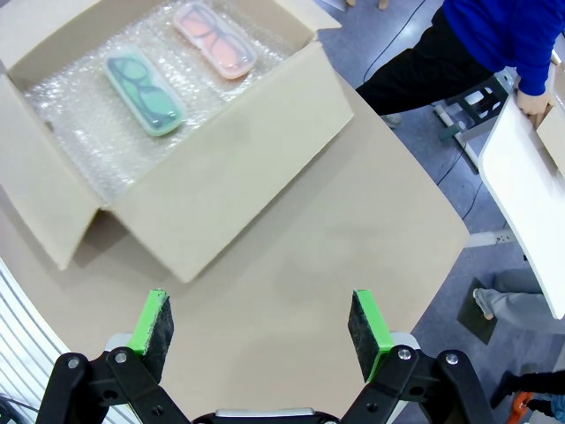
<question>Distance from camera to pixel x=81, y=230: does it exceed 70 centimetres? Write 1 for yes and 0 for no.</question>
<answer>0</answer>
<question>Of pixel x=453, y=295 and pixel x=251, y=115, is the latter farther from the camera? Write 1 for yes and 0 for no.</question>
<answer>0</answer>
<question>Give the depth of pixel x=405, y=203 relative to the camera.</question>
<answer>51.1 centimetres.</answer>
<question>How far away from the viewer does pixel x=63, y=371 sit?</question>
<answer>8.3 centimetres.</answer>
<question>Can you tell how far pixel x=40, y=269 is from the camera?</question>
<answer>33.9 centimetres.</answer>
<question>Checking: how far is pixel x=59, y=132 from my camera right now?</question>
<answer>34.7 centimetres.</answer>
